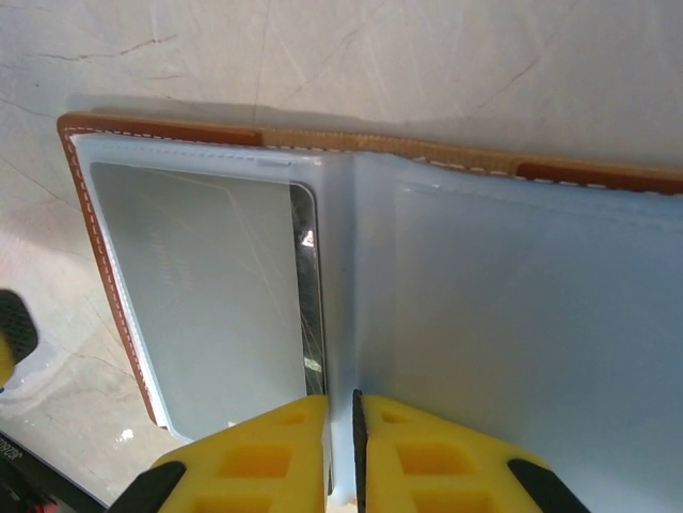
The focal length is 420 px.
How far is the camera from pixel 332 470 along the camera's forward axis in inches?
4.13

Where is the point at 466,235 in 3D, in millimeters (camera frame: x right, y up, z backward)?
(20, 3, -63)

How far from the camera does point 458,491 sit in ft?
0.18

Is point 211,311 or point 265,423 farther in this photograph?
point 211,311

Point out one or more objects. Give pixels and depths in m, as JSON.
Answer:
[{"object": "flat grey card", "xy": [203, 278], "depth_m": 0.091}]

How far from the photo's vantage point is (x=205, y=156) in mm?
76

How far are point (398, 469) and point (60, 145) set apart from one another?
11.3 centimetres

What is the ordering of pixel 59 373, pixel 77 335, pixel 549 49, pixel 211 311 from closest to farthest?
pixel 549 49 → pixel 211 311 → pixel 77 335 → pixel 59 373

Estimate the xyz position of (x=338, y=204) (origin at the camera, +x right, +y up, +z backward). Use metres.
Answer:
(0.000, 0.009, -0.069)

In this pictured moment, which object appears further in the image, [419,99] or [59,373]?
[59,373]

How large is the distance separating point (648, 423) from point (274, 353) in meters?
0.07

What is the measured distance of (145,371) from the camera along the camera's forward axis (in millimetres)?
123

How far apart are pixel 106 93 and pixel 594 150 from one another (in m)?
0.10

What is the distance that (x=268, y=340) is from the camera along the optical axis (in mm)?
91

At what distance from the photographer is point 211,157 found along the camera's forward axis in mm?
75

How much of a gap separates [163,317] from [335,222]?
0.06m

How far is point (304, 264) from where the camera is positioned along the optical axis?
7.7 cm

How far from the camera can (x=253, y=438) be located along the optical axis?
0.07 meters
